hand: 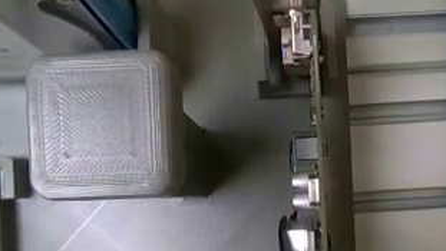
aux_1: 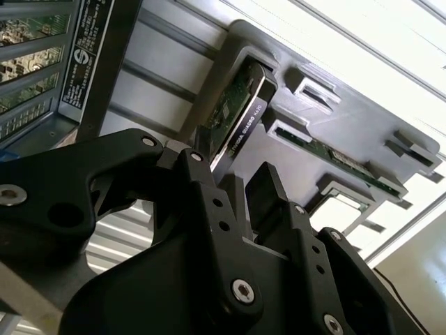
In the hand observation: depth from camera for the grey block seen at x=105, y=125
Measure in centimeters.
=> 10.9 cm
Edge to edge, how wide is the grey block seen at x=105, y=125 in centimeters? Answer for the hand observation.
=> 3.0 cm
